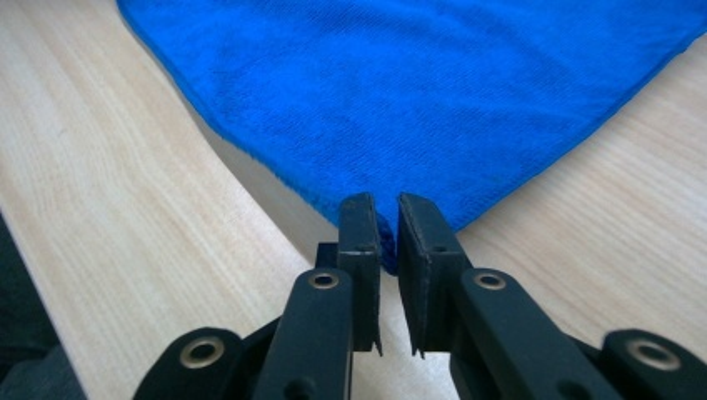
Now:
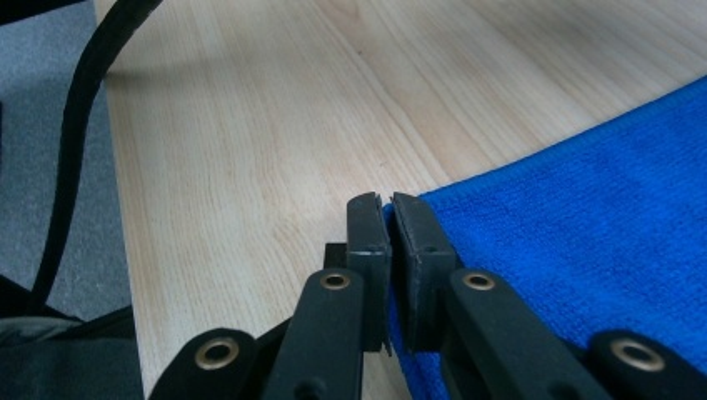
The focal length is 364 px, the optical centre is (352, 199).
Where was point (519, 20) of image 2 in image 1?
out of view
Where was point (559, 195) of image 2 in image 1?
out of view
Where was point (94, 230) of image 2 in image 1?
out of view
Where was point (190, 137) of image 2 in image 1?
out of view
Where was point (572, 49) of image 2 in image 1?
out of view
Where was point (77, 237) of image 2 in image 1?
out of view
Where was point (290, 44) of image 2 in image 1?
out of view
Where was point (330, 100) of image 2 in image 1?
out of view
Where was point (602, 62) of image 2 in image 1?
out of view
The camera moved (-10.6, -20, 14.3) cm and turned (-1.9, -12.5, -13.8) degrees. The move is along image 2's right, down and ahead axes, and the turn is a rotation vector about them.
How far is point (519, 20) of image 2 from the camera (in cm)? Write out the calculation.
Same point in image 1: out of view, so can't triangulate
Depth ≈ 17.8 cm
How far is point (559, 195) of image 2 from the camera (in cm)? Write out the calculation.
Same point in image 1: out of view, so can't triangulate
Depth ≈ 11.3 cm
